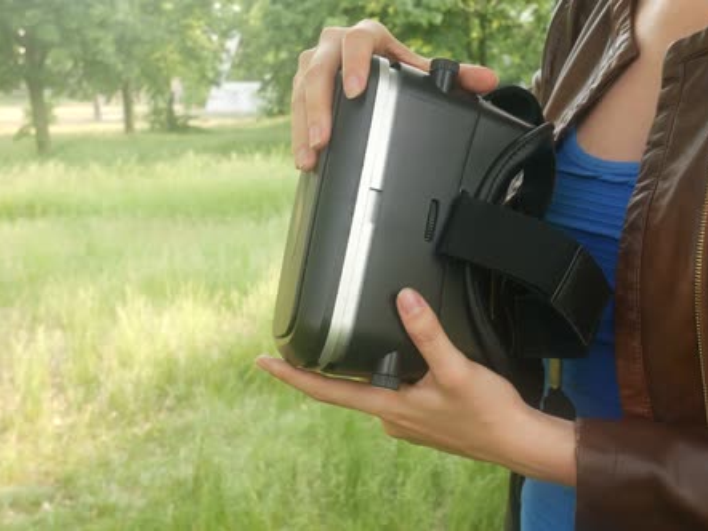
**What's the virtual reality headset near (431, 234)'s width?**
I'd estimate 20.0 cm.

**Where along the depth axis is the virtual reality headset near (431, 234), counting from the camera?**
Estimated at 78.8 cm.

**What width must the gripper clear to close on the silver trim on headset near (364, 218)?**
Close to 1.2 cm.

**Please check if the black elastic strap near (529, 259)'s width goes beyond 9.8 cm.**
no

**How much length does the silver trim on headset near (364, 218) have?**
around 18.6 cm

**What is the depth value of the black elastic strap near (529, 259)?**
Somewhere near 80.3 cm.

